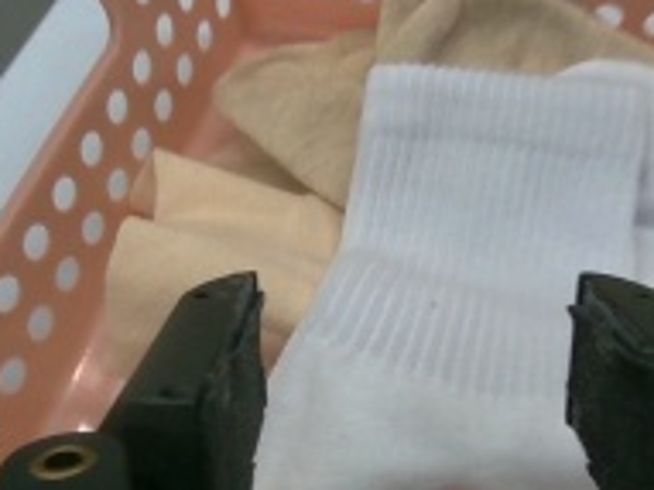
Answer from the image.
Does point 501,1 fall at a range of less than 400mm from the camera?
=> Yes.
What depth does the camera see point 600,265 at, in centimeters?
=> 17.6cm.
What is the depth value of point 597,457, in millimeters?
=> 88mm.
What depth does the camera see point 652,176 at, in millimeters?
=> 184mm.
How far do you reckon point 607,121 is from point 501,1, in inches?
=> 1.9in.
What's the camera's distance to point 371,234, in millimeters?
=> 181mm.
